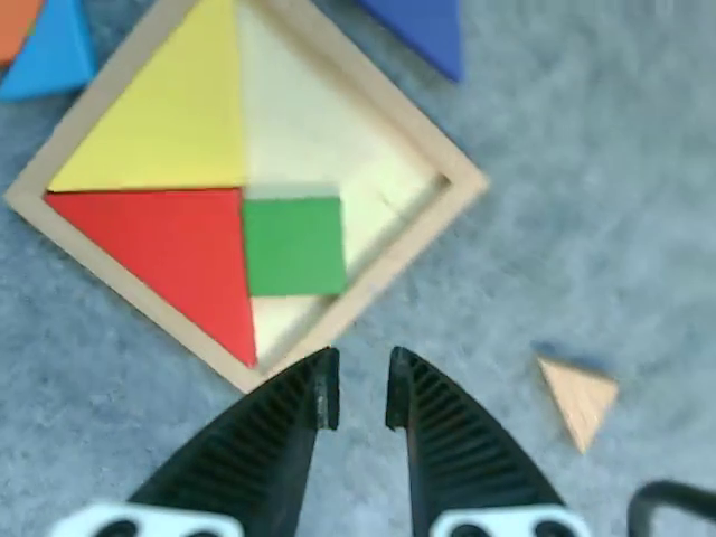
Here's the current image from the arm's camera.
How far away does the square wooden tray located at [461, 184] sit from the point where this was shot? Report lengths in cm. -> about 17.7 cm
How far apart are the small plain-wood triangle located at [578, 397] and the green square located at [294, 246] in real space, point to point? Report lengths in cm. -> about 12.3 cm
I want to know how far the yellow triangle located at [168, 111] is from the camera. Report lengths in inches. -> about 6.6 in
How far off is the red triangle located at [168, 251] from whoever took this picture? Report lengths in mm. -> about 179 mm
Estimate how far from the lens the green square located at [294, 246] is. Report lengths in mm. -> about 178 mm
